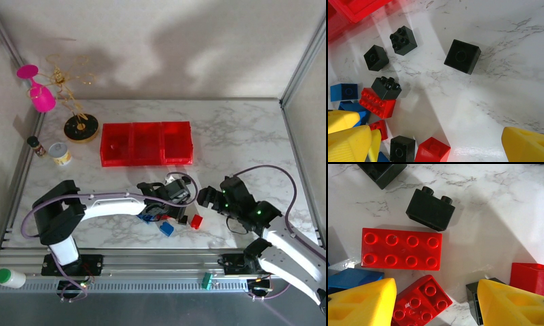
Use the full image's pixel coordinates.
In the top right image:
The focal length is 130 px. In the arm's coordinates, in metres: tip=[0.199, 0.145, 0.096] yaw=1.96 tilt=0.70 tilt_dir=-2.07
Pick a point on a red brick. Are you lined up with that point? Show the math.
Red brick: pixel (432, 150)
Going straight down, the gripper lands at: (468, 116)
Offset right in the picture ≈ -0.037 m
Offset up in the picture ≈ -0.040 m
Picture right, in the arm's axes = (cos(yaw), sin(yaw)) = (cos(1.96), sin(1.96)) = (-0.379, 0.925)
Picture up, in the arm's axes = (-sin(yaw), cos(yaw)) = (-0.925, -0.379)
Move = offset right · picture right + offset up · picture up = -0.037 · (-0.379, 0.925) + (-0.040) · (-0.925, -0.379) = (0.051, -0.019) m
Goal = tip + move = (0.199, 0.145) + (0.051, -0.019) = (0.250, 0.126) m
Distance to move = √(0.051² + (-0.019)²) = 0.054 m
Lined up (within 0.02 m)? 0.054 ≥ 0.02, so no
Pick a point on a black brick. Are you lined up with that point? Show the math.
Black brick: pixel (402, 149)
Going straight down, the gripper lands at: (468, 116)
Offset right in the picture ≈ -0.087 m
Offset up in the picture ≈ -0.050 m
Picture right, in the arm's axes = (cos(yaw), sin(yaw)) = (cos(1.96), sin(1.96)) = (-0.379, 0.925)
Picture up, in the arm's axes = (-sin(yaw), cos(yaw)) = (-0.925, -0.379)
Move = offset right · picture right + offset up · picture up = -0.087 · (-0.379, 0.925) + (-0.050) · (-0.925, -0.379) = (0.079, -0.062) m
Goal = tip + move = (0.199, 0.145) + (0.079, -0.062) = (0.278, 0.083) m
Distance to move = √(0.079² + (-0.062)²) = 0.100 m
Lined up (within 0.02 m)? 0.100 ≥ 0.02, so no
